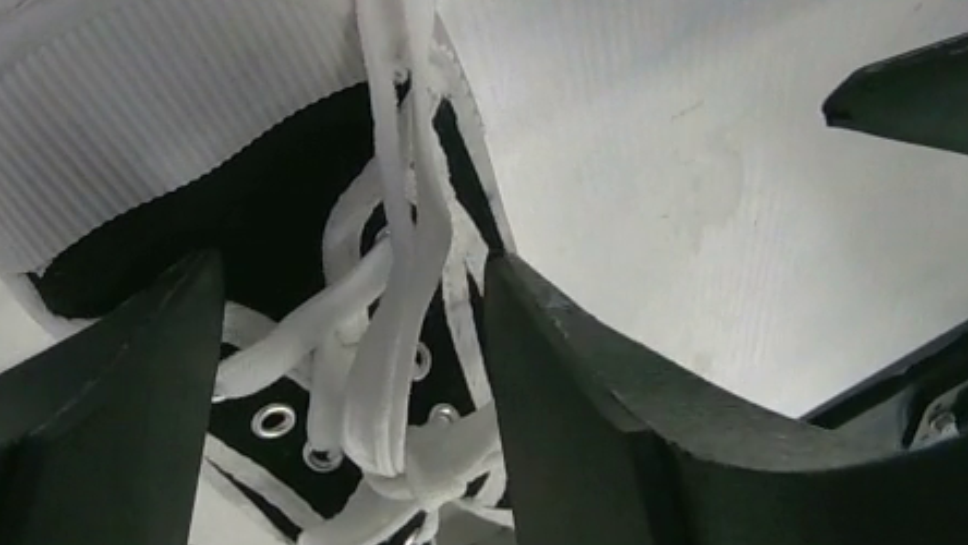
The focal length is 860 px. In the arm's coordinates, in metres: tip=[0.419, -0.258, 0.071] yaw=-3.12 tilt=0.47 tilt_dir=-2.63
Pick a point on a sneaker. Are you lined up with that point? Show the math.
Sneaker: pixel (144, 59)
Going straight down, the gripper lands at: (330, 237)
Offset right in the picture ~ -0.026 m
Offset up in the picture ~ 0.041 m
Picture right, in the arm's axes = (cos(yaw), sin(yaw)) = (cos(-3.12), sin(-3.12)) = (-1.000, -0.022)
Picture up, in the arm's axes = (-sin(yaw), cos(yaw)) = (0.022, -1.000)
Move = offset right * picture right + offset up * picture up = -0.026 * (-1.000, -0.022) + 0.041 * (0.022, -1.000) = (0.027, -0.040) m
Goal = tip + move = (0.419, -0.258) + (0.027, -0.040) = (0.446, -0.298) m
Length of the move = sqrt(0.027**2 + (-0.040)**2) = 0.048 m
Lined up (within 0.02 m)? 0.048 >= 0.02, so no
